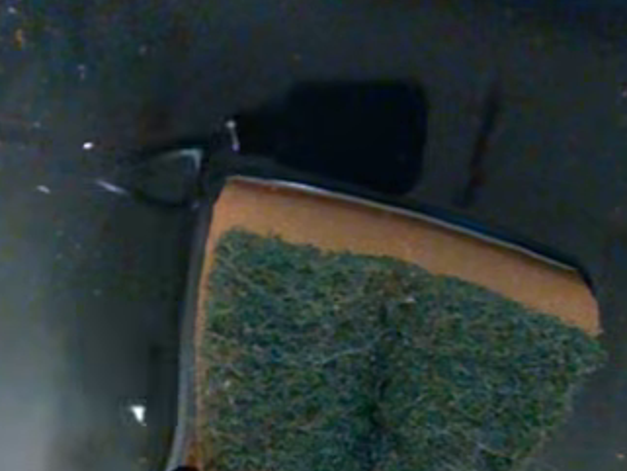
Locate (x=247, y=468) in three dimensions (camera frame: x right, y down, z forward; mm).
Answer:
(-8, 28, 76)

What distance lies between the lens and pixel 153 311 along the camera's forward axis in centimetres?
11.0

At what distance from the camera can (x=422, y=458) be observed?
0.252ft

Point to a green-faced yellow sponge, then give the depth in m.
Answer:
(374,376), 0.076 m

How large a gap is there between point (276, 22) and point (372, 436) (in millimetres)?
66

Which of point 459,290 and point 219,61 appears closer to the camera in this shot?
point 459,290

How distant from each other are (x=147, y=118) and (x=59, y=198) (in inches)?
0.78

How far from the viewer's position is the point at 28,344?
0.110 m

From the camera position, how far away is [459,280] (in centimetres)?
7.6

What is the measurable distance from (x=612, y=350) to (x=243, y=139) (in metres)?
0.075

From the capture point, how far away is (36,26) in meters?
0.104

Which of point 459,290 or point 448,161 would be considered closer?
point 459,290

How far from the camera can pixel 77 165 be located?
0.348 feet

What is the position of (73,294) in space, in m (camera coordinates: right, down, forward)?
(-0.041, 0.010, 0.108)

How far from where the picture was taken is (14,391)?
0.363 feet

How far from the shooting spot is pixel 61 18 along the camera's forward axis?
0.104m

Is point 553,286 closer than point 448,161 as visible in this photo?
Yes
